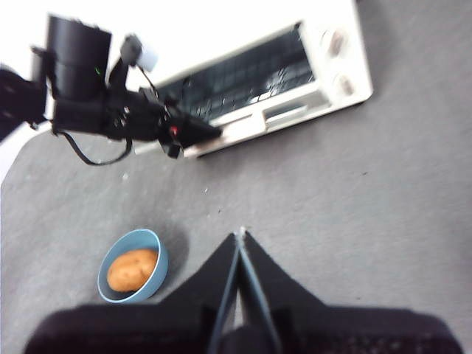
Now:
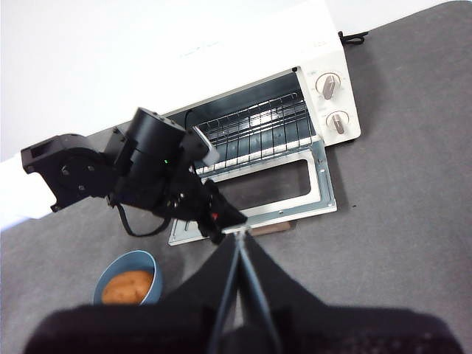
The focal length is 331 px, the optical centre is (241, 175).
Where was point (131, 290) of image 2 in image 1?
[136, 269]
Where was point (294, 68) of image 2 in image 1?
[297, 25]
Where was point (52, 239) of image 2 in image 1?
[56, 219]
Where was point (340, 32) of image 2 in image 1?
out of view
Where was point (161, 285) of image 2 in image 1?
[167, 262]
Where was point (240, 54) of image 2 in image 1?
[236, 12]
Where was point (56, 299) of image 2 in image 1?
[64, 278]
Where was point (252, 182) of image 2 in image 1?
[256, 153]
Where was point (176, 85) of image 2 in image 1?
[169, 51]
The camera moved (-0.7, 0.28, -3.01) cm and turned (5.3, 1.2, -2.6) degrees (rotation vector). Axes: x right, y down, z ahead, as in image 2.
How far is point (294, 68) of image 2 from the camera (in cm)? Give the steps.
Same point in image 1: (297, 25)
Lens distortion: small
Corrected for the turn = (297, 25) rotated by (-5.3, -1.2, 2.6) degrees = (294, 63)
Parallax in y = 63 - 68 = -5 px, too small to triangulate
Depth ≈ 49.5 cm
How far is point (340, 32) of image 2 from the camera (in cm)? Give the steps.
Same point in image 1: out of view, so can't triangulate
Depth ≈ 84.3 cm
